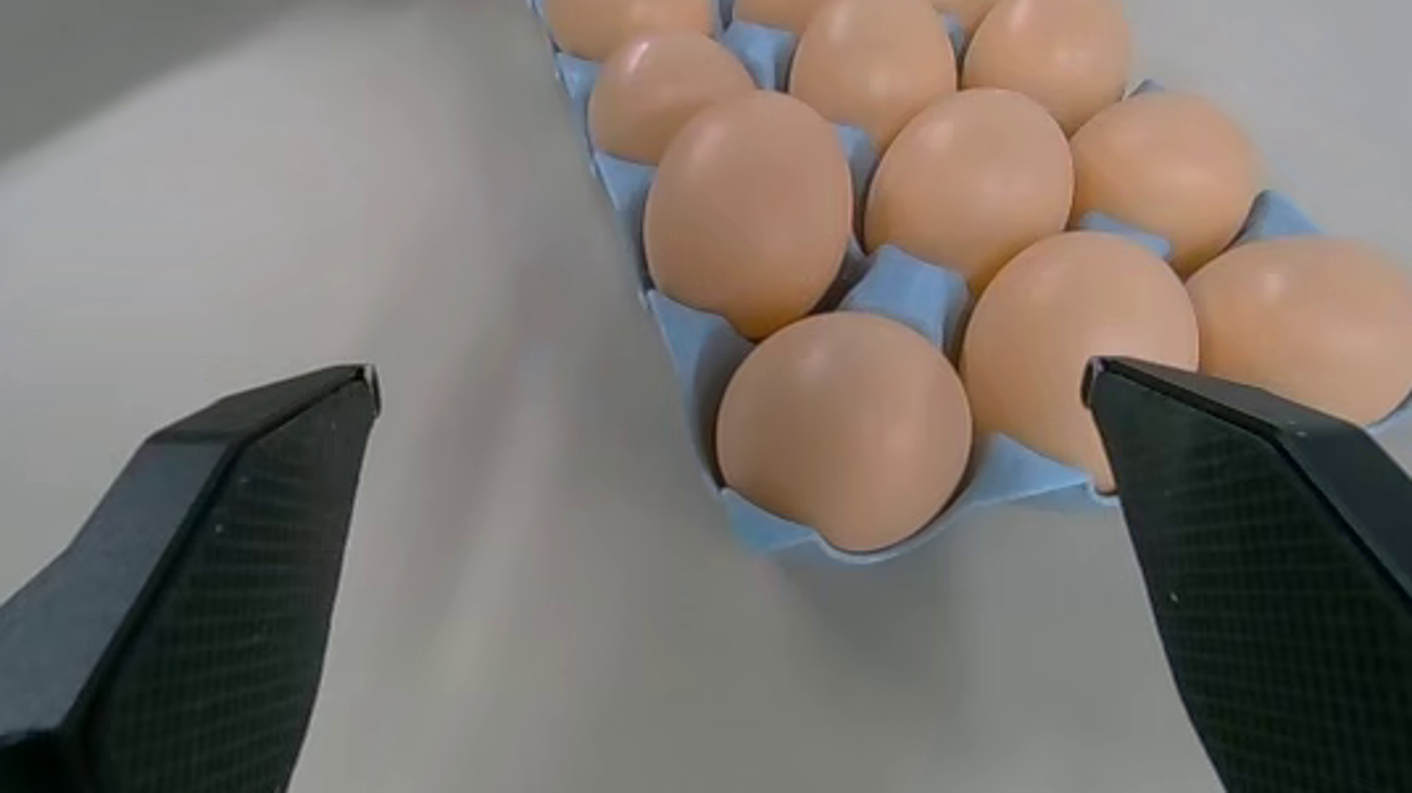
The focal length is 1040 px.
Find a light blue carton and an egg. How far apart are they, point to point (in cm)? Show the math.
Light blue carton: pixel (891, 285), depth: about 19.8 cm
Egg: pixel (844, 417), depth: about 16.5 cm
Offset across the image: about 2.6 cm
Depth offset = 19.8 - 16.5 = 3.3 cm
Total distance = sqrt(offset across the image^2 + depth offset^2) = sqrt(2.6^2 + 3.3^2) = 4.2 cm
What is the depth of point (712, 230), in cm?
19.5
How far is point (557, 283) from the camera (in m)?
0.248
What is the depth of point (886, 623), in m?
0.181
